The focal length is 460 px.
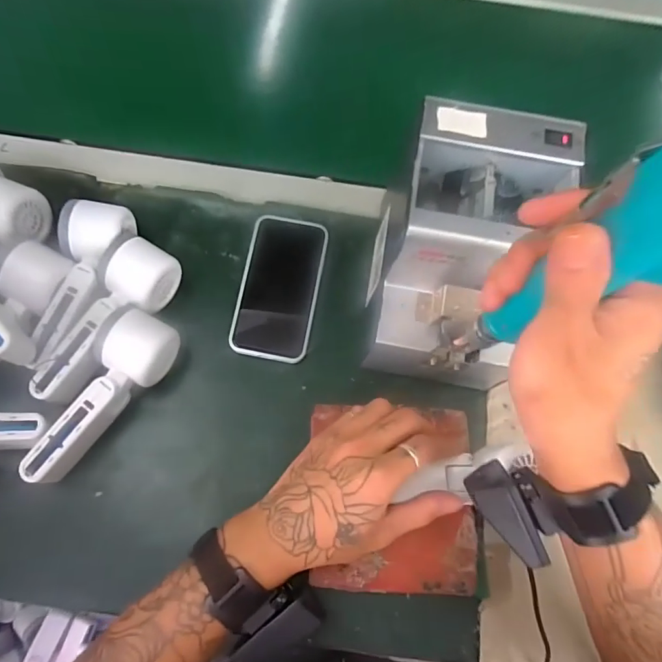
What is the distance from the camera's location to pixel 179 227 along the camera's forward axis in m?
0.476

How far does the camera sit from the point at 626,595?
27.0 centimetres

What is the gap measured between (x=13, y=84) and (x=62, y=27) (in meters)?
0.176

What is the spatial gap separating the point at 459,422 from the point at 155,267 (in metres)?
0.297

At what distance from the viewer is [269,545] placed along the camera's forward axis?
0.296 metres

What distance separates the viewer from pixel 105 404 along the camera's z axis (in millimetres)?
360

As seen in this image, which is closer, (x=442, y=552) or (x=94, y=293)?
(x=442, y=552)

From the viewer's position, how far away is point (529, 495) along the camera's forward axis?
0.293 meters

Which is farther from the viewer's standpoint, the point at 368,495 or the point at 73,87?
the point at 73,87

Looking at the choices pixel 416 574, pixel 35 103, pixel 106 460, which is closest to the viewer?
pixel 416 574

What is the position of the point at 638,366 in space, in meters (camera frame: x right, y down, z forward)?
(0.143, 0.019, 0.235)

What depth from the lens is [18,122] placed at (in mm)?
939

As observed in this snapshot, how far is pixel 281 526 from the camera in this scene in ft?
0.993

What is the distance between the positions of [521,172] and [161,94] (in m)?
1.115

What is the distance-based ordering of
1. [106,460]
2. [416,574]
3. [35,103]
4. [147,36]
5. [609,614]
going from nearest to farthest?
1. [609,614]
2. [416,574]
3. [106,460]
4. [35,103]
5. [147,36]

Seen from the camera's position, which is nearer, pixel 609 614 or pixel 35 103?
pixel 609 614

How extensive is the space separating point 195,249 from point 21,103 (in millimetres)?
778

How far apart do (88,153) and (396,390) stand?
0.405 metres

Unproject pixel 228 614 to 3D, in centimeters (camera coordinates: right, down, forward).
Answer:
(-7.0, 19.1, 28.7)

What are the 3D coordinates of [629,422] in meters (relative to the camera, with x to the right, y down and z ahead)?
(0.269, 0.088, 0.447)

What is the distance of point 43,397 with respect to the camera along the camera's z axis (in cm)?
36.4

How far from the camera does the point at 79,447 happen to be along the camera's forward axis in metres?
0.364

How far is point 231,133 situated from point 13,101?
0.574m
